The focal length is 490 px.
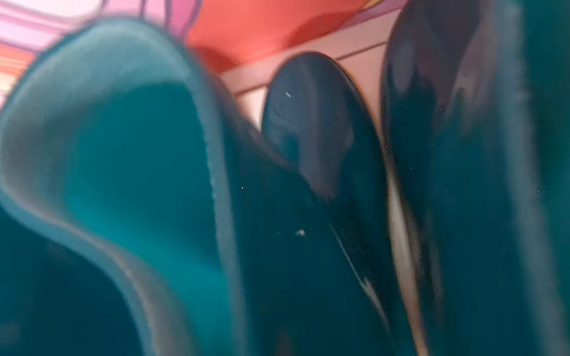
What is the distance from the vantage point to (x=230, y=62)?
402 millimetres

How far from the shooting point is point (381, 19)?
372 mm

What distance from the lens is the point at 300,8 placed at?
0.360 m

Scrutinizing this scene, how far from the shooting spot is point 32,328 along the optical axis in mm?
188

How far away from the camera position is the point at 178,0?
33.1cm

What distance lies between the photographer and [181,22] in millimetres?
353
